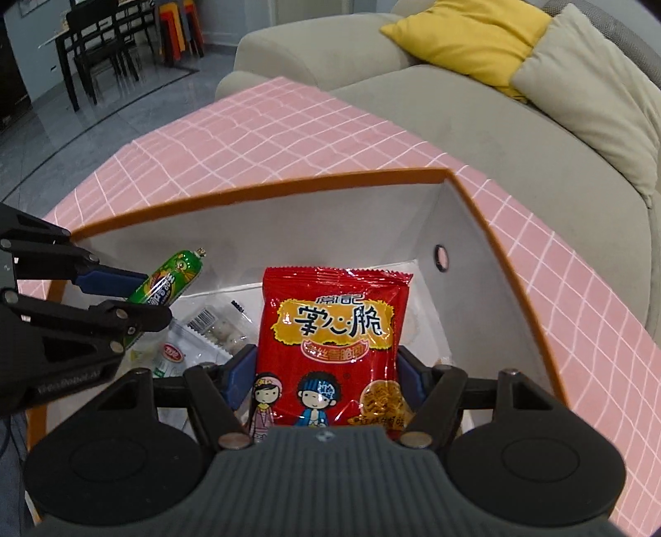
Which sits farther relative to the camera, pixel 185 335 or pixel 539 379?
pixel 185 335

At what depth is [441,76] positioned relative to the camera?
1.890 feet

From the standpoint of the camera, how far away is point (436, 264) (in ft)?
0.823

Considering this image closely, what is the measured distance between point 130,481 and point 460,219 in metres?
0.222

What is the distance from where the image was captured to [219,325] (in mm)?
242

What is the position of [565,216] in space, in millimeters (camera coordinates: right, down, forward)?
(349, -90, 344)

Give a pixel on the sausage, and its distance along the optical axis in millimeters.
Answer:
[170,281], 178 millimeters

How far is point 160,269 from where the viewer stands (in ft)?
0.590

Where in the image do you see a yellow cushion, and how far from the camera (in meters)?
[471,36], 0.525 meters

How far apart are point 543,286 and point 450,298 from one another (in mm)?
147

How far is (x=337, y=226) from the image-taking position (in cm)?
23.3

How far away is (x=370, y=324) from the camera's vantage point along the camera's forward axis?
5.31 inches

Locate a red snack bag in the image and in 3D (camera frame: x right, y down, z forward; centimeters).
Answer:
(332, 343), at (0.3, 2.8, 13.1)

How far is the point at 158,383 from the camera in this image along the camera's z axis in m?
0.081

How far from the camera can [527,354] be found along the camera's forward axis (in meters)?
0.145

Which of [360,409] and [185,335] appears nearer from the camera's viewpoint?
[360,409]

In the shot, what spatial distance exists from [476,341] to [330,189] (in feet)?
0.485

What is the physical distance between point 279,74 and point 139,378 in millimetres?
682

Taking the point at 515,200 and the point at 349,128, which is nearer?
the point at 515,200

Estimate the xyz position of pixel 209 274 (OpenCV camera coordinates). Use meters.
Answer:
(-0.099, -0.003, 0.250)

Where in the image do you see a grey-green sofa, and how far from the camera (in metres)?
(475, 136), 0.432 metres
